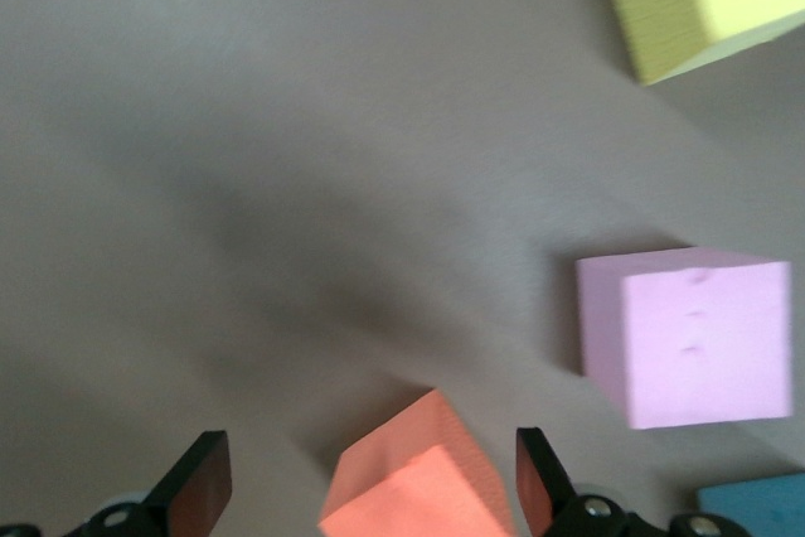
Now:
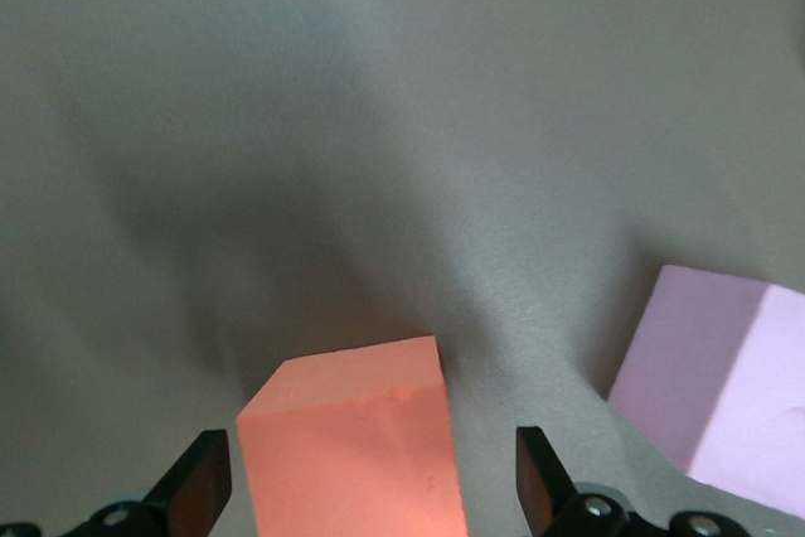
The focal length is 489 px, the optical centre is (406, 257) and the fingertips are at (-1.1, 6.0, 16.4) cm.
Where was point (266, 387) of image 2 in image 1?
[333, 485]
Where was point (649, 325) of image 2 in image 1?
[585, 310]
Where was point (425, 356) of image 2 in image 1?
[430, 411]
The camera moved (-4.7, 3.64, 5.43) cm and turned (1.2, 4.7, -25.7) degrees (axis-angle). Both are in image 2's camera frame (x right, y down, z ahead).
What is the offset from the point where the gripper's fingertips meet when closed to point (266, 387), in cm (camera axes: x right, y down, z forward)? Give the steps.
Match in image 1: (333, 485)
Lens distortion: small
Corrected for the turn = (333, 485) rotated by (-1.2, -4.7, 25.7) degrees = (194, 438)
Parallax in x = 194 - 266 = -72 px
Pixels from centre = 194 - 406 = -212 px
Depth = (focal length · move right - pixels from centre · move ahead) / parallax = (489 · (-4.7) - (-212) · 5.43) / (-72) = (-2298.3 - (-1151.16)) / (-72) = -1147.14 / (-72) = 15.9 cm
Right of the camera = (x - centre x) · depth / focal length = (266 - 406) · 15.9 / 489 = -4.6 cm
Down from the camera = (y - centre y) · depth / focal length = (387 - 257) · 15.9 / 489 = 4.2 cm
Offset = (right, down, depth) - fingertips = (-4.6, 4.2, 15.9) - (-1.1, 6.0, 16.4) = (-3.5, -1.8, -0.5) cm
Between the fingers? maybe
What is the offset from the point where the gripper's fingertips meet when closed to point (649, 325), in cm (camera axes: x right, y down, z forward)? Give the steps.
Match in image 1: (585, 310)
Lens distortion: small
Corrected for the turn = (585, 310) rotated by (-1.2, -4.7, 25.7) degrees = (501, 381)
Parallax in x = 501 - 649 = -148 px
Pixels from centre = 501 - 406 = 95 px
Depth = (focal length · move right - pixels from centre · move ahead) / parallax = (489 · (-4.7) - 95 · 5.43) / (-148) = (-2298.3 - 515.85) / (-148) = -2814.15 / (-148) = 19.0 cm
Right of the camera = (x - centre x) · depth / focal length = (649 - 406) · 19.0 / 489 = 9.4 cm
Down from the camera = (y - centre y) · depth / focal length = (325 - 257) · 19.0 / 489 = 2.6 cm
Offset = (right, down, depth) - fingertips = (9.4, 2.6, 19.0) - (-1.1, 6.0, 16.4) = (10.5, -3.4, 2.6) cm
Between the fingers? no
